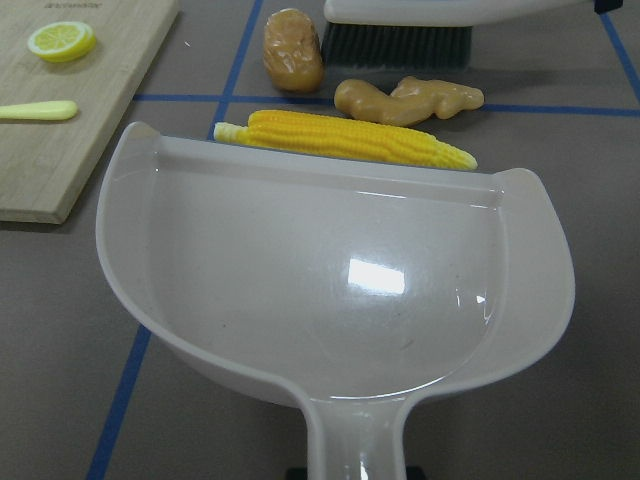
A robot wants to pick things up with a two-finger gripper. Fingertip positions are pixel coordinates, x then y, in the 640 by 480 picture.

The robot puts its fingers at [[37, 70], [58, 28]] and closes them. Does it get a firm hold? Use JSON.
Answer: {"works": true}

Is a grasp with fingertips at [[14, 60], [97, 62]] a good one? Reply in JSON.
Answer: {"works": false, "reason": "slips"}

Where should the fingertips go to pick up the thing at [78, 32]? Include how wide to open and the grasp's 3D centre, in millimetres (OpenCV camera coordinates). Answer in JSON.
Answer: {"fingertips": [[23, 61], [104, 34]], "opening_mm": 85, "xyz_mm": [-267, -205, 485]}

